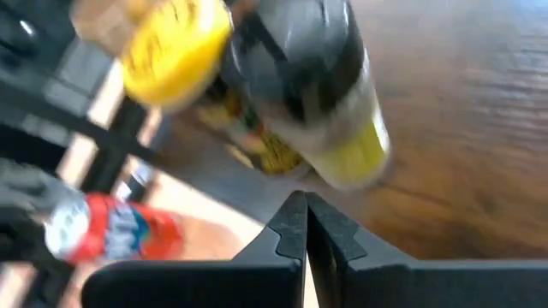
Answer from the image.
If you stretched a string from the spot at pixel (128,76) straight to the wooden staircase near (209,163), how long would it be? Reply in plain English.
No wooden staircase in view, so I can't say.
